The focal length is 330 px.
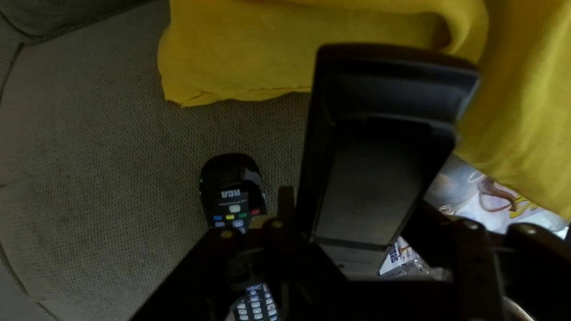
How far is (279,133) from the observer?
0.902 feet

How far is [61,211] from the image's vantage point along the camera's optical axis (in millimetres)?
286

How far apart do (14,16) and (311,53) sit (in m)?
0.40

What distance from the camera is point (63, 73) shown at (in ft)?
1.12

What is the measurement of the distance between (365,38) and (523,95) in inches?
3.27

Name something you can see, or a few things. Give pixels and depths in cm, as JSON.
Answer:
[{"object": "printed packet", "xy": [495, 196], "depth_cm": 32.5}, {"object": "remote", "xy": [374, 178], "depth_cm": 11.2}]

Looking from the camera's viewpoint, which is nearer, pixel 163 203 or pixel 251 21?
pixel 251 21

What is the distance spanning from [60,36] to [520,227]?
0.50 m

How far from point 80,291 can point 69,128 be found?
5.93 inches

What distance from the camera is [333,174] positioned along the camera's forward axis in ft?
0.37

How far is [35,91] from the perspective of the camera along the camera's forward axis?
340 mm

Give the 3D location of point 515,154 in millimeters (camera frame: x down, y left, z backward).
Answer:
(-5, -126, -181)

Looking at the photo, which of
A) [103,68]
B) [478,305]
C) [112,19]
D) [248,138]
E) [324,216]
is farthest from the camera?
[112,19]

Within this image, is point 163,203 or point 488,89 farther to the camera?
point 163,203

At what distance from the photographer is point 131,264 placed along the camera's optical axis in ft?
0.96

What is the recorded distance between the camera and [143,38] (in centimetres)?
33.9

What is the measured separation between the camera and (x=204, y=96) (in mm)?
266

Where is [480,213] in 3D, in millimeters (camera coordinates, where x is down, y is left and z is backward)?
(52, -196, -333)
